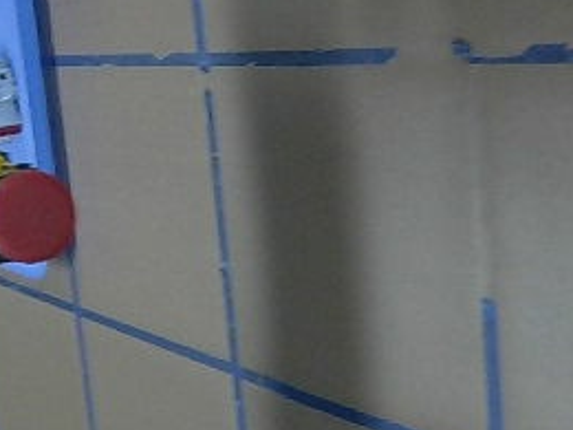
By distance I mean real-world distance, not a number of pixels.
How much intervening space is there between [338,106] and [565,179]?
0.529 ft

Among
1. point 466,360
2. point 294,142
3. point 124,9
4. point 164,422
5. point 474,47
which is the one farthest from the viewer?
point 164,422

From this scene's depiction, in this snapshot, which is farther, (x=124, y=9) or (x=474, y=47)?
(x=124, y=9)

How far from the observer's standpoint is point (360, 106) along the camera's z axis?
622 mm

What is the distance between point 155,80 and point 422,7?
0.276m

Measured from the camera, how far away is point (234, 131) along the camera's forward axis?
72.0 centimetres

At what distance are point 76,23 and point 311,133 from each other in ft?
0.971

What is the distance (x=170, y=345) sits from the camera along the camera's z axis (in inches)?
33.43

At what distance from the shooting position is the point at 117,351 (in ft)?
3.008

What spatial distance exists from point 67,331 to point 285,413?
12.70 inches

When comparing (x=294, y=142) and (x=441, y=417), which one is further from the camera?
(x=294, y=142)

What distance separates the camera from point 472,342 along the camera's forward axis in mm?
599

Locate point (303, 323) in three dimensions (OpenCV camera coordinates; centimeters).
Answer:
(1.1, 7.4, 71.1)

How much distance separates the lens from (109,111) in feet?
2.763

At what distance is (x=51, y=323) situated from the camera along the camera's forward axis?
1.010m

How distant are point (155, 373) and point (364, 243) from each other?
0.305 metres

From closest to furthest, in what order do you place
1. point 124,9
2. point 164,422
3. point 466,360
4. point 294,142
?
point 466,360, point 294,142, point 124,9, point 164,422

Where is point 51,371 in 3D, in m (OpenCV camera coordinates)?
(-0.240, 0.160, 1.034)

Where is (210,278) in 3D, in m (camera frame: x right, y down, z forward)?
(-0.058, 0.049, 0.782)

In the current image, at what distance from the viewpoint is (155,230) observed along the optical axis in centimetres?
82.8

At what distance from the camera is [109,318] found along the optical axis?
91.9 centimetres

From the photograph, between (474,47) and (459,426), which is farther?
(459,426)

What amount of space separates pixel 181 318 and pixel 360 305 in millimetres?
213
